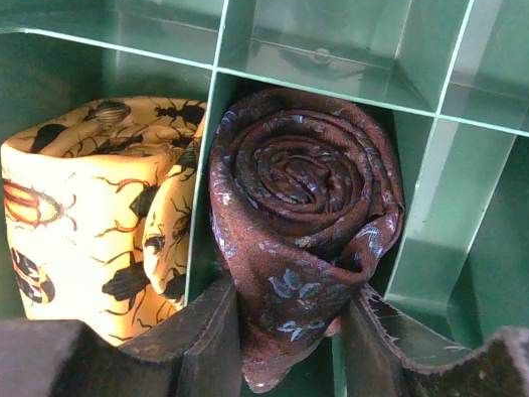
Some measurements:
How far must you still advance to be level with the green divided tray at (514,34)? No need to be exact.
3in.

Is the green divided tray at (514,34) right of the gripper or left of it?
Right.

